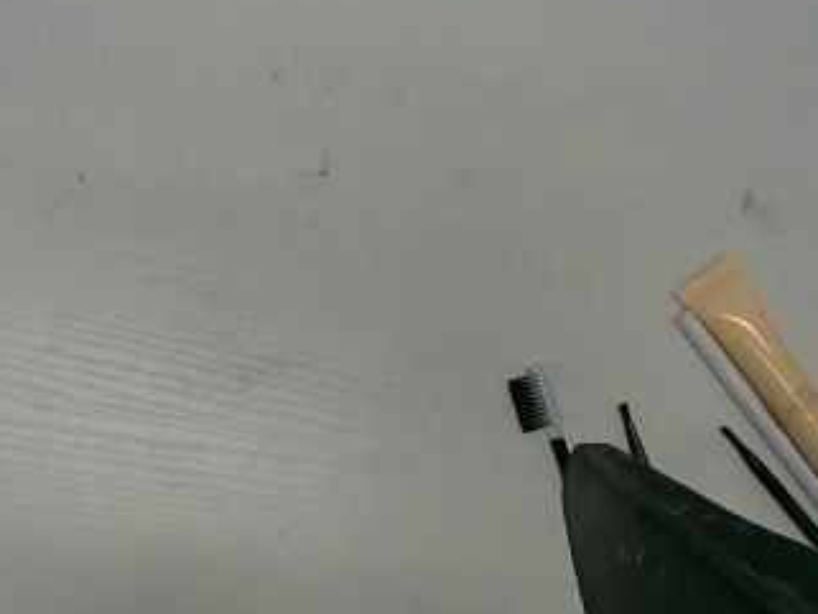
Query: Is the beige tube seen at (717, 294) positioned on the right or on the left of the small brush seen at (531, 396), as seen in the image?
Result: right
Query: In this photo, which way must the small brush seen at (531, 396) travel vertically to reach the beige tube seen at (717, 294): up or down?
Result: up
